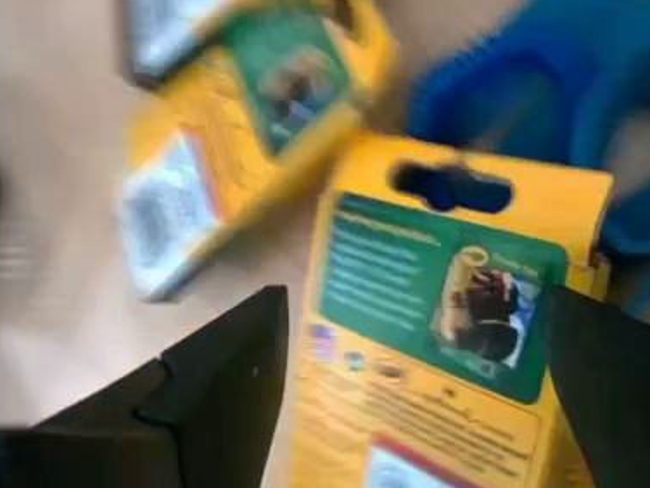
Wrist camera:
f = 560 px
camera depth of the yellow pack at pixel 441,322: 11.7 centimetres.
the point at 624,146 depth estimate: 12.7 centimetres.
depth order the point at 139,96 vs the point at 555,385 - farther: The point at 139,96.
